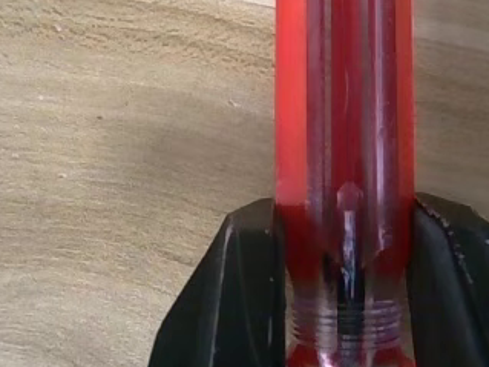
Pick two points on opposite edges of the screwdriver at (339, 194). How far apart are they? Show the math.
Physical span ~ 2.1 cm
Opposite edges: (276, 195), (413, 194)
Apparent span = sqrt((413 - 276)**2 + (195 - 194)**2) = 137 px
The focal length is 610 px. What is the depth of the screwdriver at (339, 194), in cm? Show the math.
Depth = focal length * physical span / apparent span = 610 * 2.1 / 137 = 9.4 cm
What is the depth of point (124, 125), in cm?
12.2
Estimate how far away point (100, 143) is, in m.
0.12
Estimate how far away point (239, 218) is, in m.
0.09
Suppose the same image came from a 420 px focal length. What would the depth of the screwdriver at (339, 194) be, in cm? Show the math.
Depth = focal length * physical span / apparent span = 420 * 2.1 / 137 = 6.4 cm
